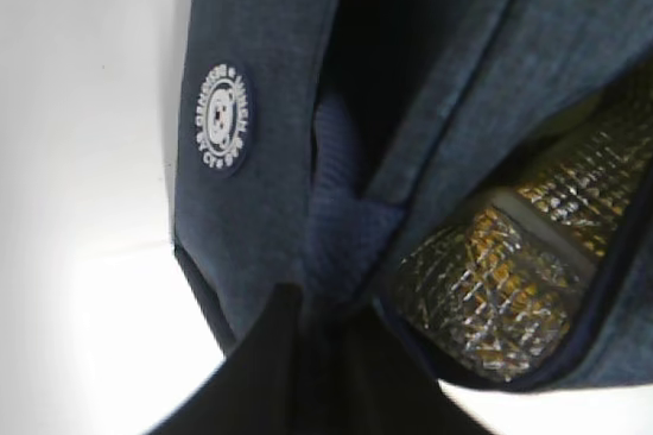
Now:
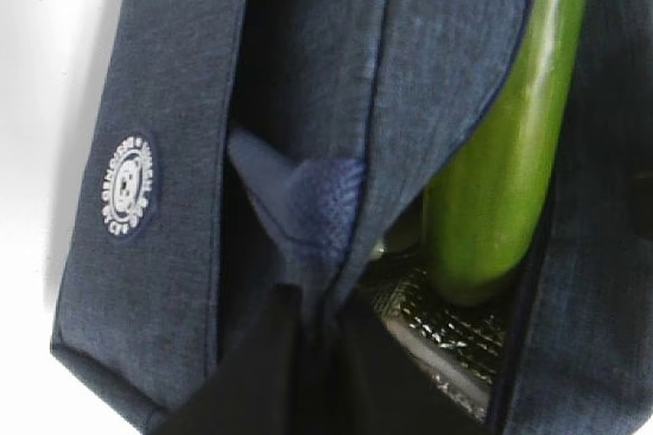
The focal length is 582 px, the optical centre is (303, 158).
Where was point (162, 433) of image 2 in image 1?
on the gripper
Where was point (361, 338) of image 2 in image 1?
on the gripper
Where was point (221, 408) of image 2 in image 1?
on the gripper
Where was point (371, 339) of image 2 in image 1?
on the gripper
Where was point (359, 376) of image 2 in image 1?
on the gripper
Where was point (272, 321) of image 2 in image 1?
on the gripper
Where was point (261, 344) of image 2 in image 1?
on the gripper
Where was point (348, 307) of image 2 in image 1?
on the gripper
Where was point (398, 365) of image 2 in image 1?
on the gripper
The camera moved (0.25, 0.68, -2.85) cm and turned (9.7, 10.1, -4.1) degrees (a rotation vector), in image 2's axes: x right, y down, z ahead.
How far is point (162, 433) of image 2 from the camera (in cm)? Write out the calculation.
In image 1: it moves with the camera, so can't triangulate
Estimated depth ≈ 6.8 cm
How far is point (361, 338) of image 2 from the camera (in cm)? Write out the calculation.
In image 1: it moves with the camera, so can't triangulate
Estimated depth ≈ 9.4 cm
